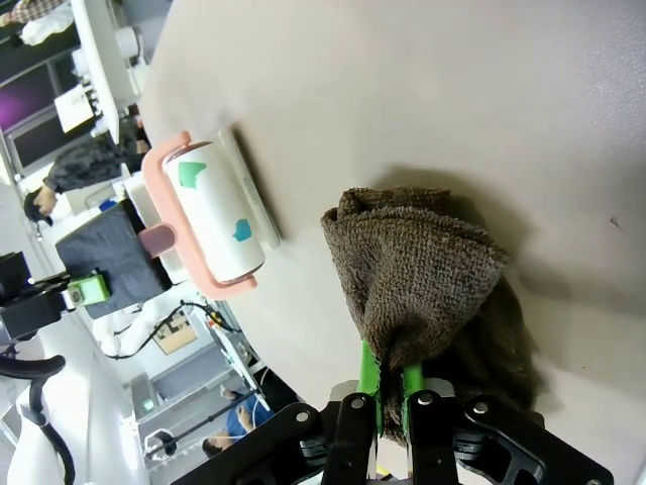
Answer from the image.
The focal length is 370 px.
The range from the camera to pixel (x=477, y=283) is 110 millimetres.
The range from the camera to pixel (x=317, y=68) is 162 millimetres.
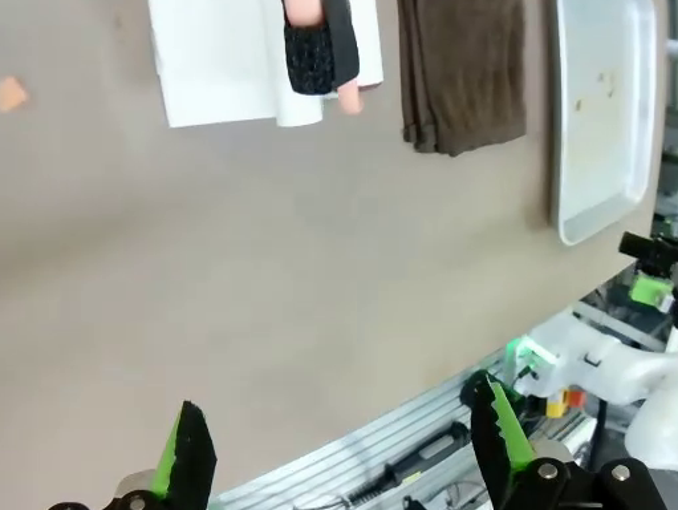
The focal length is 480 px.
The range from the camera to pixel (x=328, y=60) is 183 millimetres.
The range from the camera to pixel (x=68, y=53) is 250 millimetres.
